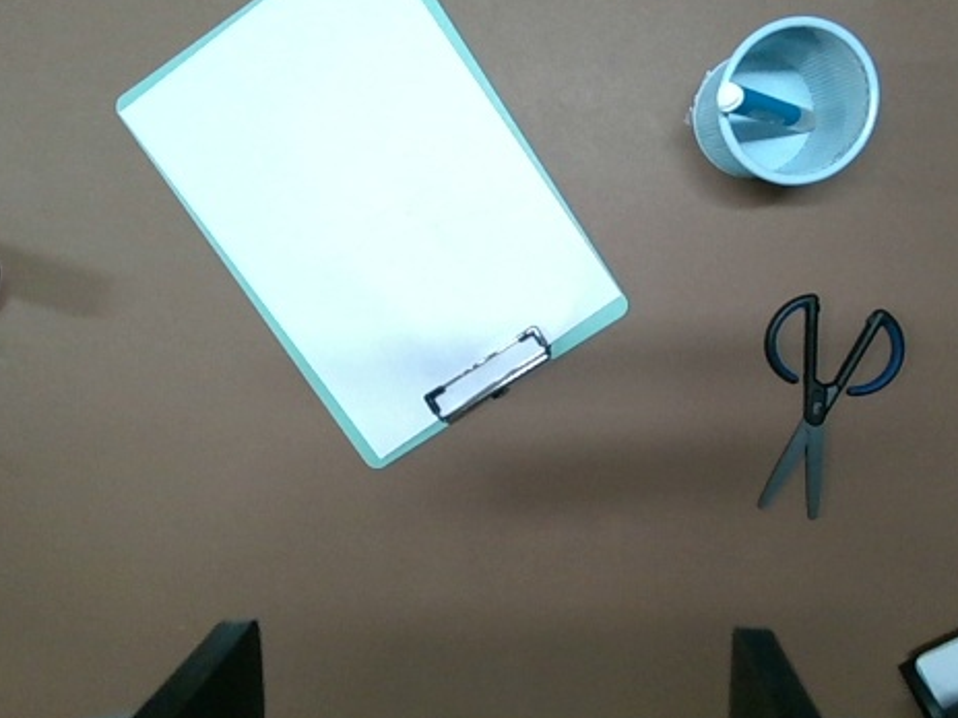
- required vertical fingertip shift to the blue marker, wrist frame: 6.4 in up
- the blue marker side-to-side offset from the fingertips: 4.3 in to the right
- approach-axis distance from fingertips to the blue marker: 10.8 in
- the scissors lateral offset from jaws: 8.0 in to the right
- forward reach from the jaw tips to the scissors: 15.8 in
